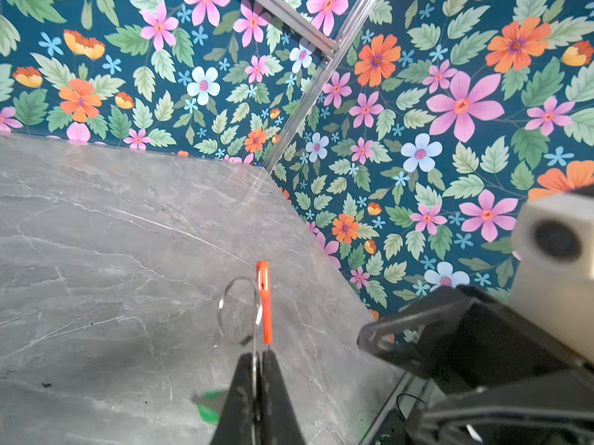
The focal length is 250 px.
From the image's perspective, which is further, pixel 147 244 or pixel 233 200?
pixel 233 200

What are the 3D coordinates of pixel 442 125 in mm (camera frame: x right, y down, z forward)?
(331, -212, 643)

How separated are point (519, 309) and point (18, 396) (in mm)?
447

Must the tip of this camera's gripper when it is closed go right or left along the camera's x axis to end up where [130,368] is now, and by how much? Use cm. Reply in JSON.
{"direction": "left", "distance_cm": 20.1}

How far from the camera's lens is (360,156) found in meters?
0.763

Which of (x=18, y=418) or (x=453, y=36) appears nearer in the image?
(x=18, y=418)

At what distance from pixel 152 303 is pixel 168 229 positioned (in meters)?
0.156

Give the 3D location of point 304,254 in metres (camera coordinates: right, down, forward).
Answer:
(0.015, 0.083, 0.695)

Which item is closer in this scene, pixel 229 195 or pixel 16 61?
pixel 16 61

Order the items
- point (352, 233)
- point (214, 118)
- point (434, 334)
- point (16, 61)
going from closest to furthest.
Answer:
point (434, 334) → point (16, 61) → point (214, 118) → point (352, 233)

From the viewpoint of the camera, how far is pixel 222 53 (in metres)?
0.579

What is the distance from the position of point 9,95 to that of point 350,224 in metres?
0.821

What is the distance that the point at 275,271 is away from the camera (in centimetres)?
57.8

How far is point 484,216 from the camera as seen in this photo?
61.0 cm

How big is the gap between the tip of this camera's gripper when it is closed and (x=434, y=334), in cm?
14.6

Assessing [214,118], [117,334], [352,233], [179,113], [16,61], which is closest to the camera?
[117,334]

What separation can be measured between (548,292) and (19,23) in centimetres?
69.3

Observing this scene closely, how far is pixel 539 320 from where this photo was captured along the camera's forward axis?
0.175m

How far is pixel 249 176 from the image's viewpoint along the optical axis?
0.797 m

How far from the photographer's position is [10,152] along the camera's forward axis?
0.364m

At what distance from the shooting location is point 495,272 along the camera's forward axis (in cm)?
60.5

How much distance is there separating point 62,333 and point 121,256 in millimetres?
131

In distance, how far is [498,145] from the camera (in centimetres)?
58.9

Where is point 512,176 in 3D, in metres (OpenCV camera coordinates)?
(0.428, -0.086, 0.579)

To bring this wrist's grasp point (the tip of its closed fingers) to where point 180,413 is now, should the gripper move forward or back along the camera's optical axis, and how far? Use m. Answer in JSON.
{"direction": "forward", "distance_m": 0.205}

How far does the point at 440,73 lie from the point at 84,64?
0.761 meters

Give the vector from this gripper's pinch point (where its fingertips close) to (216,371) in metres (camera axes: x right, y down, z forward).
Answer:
(-0.106, 0.158, 0.265)
